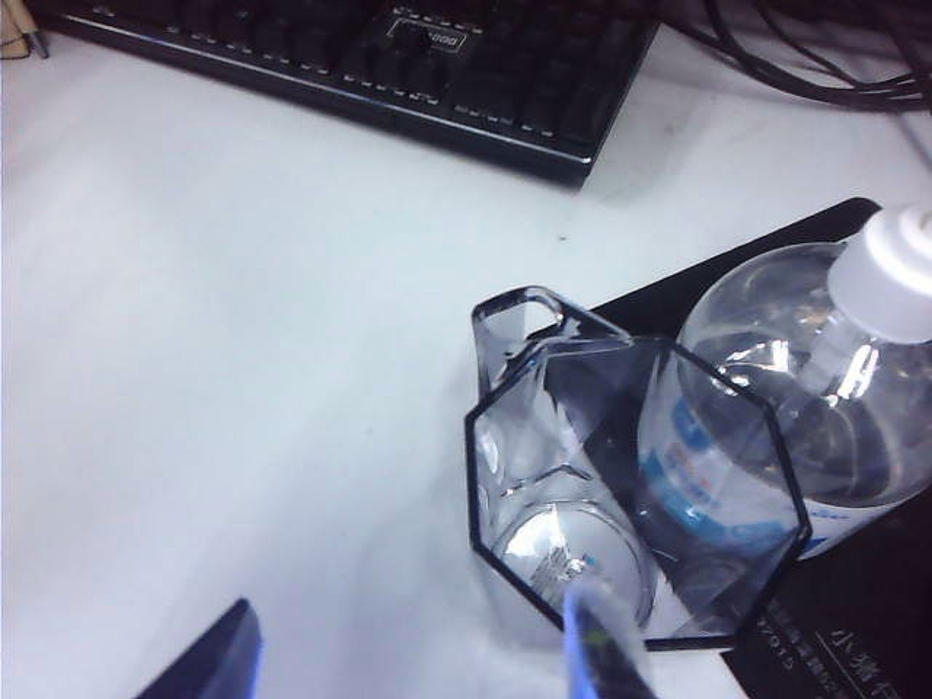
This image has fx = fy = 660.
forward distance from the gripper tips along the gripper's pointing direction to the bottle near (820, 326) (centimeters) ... 9.7
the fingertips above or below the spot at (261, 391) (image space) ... below
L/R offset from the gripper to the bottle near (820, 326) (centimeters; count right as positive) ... +10.1
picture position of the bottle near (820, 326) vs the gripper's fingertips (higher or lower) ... higher
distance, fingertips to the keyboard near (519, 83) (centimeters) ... 28.2
